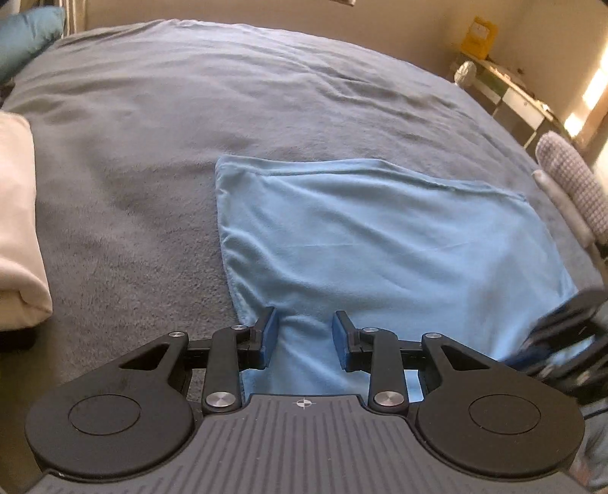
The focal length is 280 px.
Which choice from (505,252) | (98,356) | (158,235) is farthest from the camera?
(505,252)

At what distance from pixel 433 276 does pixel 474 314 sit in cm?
4.9

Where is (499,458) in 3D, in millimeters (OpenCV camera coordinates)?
(40, 42, 36)

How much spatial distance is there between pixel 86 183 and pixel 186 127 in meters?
0.112

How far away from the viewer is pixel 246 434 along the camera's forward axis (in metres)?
0.051

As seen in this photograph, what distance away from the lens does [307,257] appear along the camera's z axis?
0.604 ft

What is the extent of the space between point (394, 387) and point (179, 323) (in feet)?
0.397

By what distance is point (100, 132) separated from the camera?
0.213m

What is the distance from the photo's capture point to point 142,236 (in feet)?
0.550

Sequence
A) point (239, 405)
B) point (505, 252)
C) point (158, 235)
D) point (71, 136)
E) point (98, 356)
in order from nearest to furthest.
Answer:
1. point (239, 405)
2. point (98, 356)
3. point (158, 235)
4. point (71, 136)
5. point (505, 252)

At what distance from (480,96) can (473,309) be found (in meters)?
1.636

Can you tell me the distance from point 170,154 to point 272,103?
0.157 meters

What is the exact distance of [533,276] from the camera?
260mm

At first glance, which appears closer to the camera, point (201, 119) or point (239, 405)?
point (239, 405)

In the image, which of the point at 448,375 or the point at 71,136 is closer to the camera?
the point at 448,375

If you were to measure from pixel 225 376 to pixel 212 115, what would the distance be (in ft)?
0.901

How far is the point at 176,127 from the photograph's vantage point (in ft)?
0.793

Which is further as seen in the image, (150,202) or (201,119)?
(201,119)

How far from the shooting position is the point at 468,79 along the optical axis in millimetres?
913

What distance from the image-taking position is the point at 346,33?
119.7 centimetres

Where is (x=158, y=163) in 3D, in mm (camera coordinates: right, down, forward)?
(-121, -73, 208)

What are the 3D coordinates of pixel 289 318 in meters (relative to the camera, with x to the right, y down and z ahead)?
(-0.009, 0.038, 0.159)

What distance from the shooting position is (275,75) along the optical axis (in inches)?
14.65
